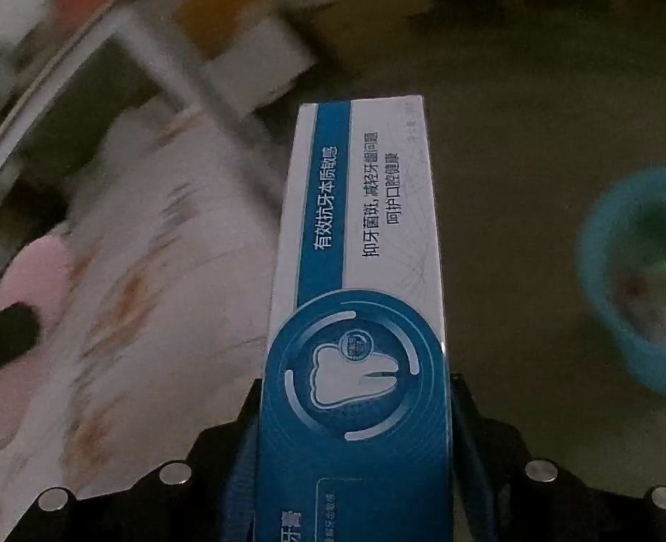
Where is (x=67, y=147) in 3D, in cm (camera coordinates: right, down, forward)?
(-114.6, -53.4, 157.0)

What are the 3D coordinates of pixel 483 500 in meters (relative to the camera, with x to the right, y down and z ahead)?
(0.030, 0.046, 0.075)

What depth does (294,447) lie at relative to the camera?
100mm

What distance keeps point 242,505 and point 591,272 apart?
0.494 meters

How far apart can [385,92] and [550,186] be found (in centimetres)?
71.3

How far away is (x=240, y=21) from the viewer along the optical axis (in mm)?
1505

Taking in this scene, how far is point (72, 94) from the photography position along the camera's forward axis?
58.27 inches

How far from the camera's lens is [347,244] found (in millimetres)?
125

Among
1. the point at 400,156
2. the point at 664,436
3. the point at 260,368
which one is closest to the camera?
the point at 400,156

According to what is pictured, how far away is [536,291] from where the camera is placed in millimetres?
706

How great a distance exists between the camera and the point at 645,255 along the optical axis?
0.444 metres

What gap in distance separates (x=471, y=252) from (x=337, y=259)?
750 mm

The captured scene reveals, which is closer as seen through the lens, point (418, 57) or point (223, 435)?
point (223, 435)

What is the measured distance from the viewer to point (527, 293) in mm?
714

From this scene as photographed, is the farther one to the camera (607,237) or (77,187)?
(77,187)

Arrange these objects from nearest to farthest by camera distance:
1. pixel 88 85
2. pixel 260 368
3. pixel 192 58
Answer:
pixel 260 368, pixel 192 58, pixel 88 85

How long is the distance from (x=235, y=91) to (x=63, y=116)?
0.767 metres

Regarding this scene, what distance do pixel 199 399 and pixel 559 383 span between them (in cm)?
55.3

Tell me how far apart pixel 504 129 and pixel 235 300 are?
2.902 ft

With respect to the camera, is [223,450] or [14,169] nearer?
[223,450]

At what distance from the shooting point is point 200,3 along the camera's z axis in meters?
1.381

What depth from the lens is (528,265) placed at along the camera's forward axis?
2.439 feet

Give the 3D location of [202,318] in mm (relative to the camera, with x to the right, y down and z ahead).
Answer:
(-103, 37, 332)
